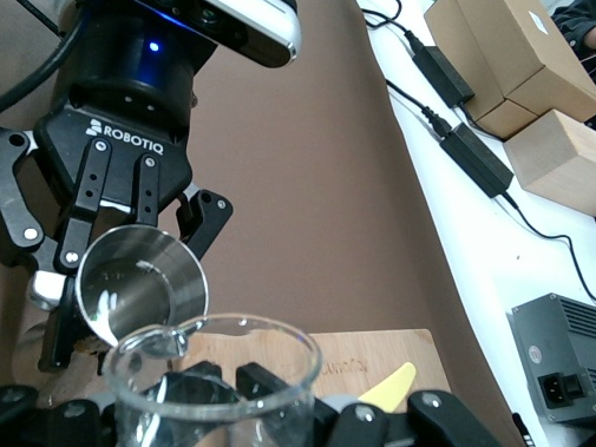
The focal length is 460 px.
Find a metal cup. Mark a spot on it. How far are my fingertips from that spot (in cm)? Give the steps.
Where the fingertips would meet: at (234, 369), depth: about 16.4 cm
Metal cup: at (139, 278), depth: about 20.2 cm
Forward = object depth - fingertip depth = 20.2 - 16.4 = 3.8 cm
Right of the fingertips: about -4.5 cm
Down from the fingertips: about -2.6 cm
Distance = sqrt(forward^2 + right^2 + down^2) = sqrt(3.8^2 + (-4.5)^2 + (-2.6)^2) = 6.4 cm
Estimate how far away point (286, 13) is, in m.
0.206
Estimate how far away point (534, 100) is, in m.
0.683
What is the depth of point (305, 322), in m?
0.363
